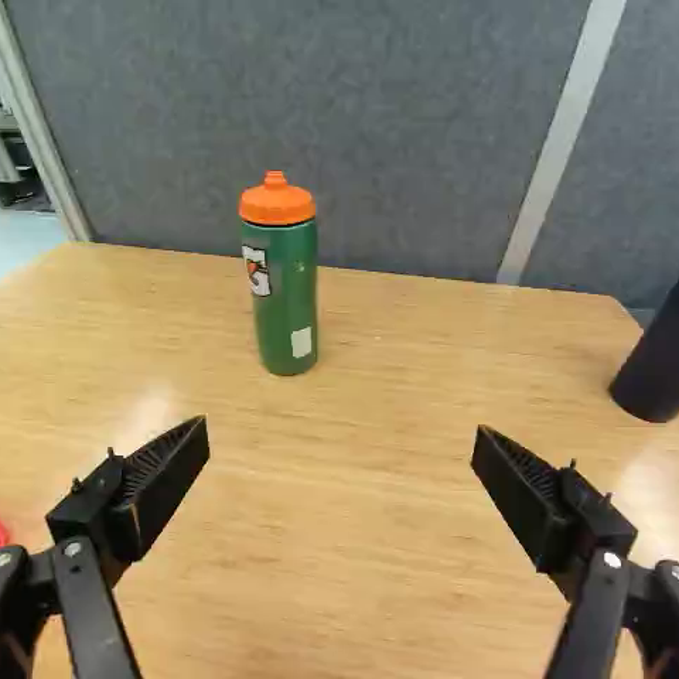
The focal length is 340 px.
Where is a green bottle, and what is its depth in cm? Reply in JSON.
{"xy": [275, 208], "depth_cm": 29.6}
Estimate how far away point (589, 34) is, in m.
0.416
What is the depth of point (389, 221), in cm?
60.6
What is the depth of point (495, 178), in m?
0.539
